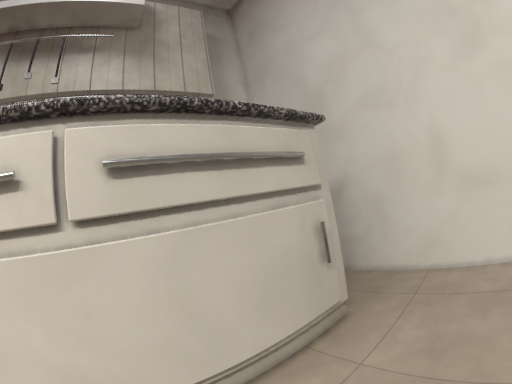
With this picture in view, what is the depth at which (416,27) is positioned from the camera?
0.957 meters

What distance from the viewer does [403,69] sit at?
1106 millimetres

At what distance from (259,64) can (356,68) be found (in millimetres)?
1082

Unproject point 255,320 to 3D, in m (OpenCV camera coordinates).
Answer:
(-0.002, 0.389, 0.656)

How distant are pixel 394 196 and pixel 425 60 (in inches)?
33.34

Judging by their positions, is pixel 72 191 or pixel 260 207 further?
pixel 260 207

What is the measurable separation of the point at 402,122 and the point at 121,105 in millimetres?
1391

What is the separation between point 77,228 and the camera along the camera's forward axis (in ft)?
1.471

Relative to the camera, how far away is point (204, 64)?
180.3 cm

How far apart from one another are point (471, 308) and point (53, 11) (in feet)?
9.473

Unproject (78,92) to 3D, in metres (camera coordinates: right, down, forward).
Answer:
(-1.187, -0.665, 1.198)

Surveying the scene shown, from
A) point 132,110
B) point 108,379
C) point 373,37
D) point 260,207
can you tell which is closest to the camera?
point 108,379

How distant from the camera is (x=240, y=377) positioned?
61.9cm

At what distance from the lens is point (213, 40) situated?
2.201 m

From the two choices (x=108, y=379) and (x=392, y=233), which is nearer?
(x=108, y=379)

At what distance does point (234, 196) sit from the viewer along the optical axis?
0.696 metres

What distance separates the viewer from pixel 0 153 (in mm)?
329

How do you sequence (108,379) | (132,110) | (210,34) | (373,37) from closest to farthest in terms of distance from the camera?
(108,379) < (132,110) < (373,37) < (210,34)

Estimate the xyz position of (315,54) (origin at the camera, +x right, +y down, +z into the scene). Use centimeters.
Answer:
(45.8, -105.8, 159.8)

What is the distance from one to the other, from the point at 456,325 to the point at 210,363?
0.847 metres

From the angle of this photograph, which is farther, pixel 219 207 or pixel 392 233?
pixel 392 233

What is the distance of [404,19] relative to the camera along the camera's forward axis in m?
0.998

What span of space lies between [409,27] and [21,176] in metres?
1.857
